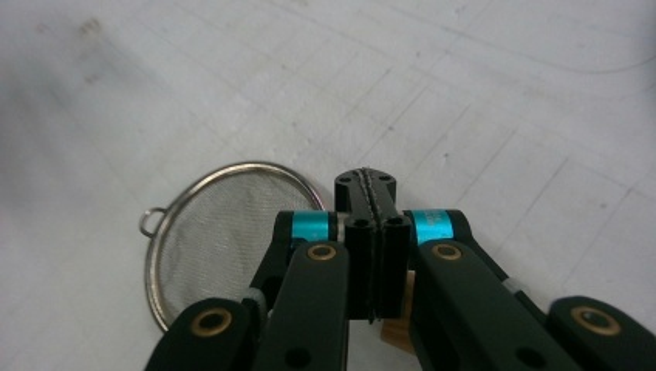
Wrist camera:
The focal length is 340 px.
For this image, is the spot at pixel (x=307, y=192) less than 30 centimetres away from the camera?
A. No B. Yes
B.
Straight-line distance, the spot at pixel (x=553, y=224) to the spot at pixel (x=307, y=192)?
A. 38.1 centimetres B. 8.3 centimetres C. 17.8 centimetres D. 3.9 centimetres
B.
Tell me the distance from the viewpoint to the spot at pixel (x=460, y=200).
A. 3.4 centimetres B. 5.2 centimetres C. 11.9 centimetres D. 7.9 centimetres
C.
